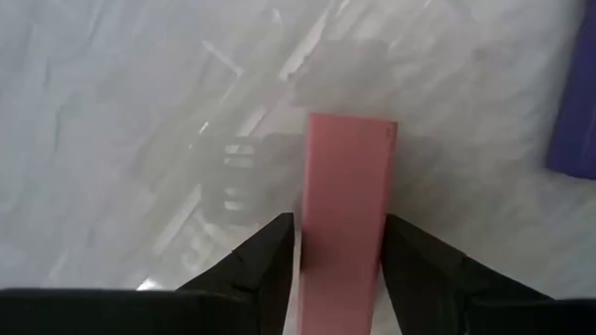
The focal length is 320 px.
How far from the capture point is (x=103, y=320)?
0.04 metres

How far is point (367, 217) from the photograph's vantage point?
0.290ft

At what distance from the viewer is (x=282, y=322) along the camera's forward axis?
0.279 feet

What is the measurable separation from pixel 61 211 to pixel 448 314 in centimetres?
12.4

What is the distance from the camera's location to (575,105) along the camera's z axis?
8.6cm

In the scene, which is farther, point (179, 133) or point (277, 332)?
point (179, 133)

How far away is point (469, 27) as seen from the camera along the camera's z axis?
0.287 feet

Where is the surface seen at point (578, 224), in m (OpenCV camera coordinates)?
(0.081, 0.017, 0.092)

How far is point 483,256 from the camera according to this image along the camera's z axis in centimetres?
10.0

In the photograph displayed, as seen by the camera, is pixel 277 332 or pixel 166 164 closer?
pixel 277 332

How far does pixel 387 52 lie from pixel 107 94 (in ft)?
0.28

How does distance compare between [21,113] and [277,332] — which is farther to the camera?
[21,113]

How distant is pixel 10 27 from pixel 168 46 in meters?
0.05

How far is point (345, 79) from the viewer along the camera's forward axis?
94mm

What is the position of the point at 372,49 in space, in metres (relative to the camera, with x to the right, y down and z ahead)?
(0.021, -0.033, 0.092)

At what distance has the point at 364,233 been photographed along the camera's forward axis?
0.09 metres

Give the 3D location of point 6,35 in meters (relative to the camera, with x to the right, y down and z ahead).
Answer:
(-0.092, -0.042, 0.102)

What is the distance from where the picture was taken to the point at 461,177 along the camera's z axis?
9.5cm

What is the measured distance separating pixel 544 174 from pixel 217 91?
3.91 inches
